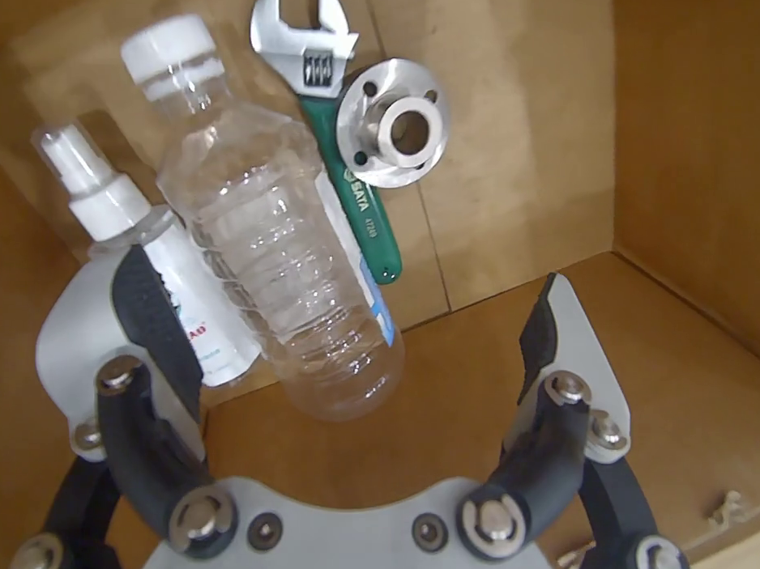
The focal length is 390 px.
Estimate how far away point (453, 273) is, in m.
0.243
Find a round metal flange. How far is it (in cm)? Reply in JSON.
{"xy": [392, 116], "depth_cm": 16.3}
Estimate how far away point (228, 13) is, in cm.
16.3
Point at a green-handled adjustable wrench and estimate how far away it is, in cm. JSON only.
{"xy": [313, 60], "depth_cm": 16.6}
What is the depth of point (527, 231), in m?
0.240
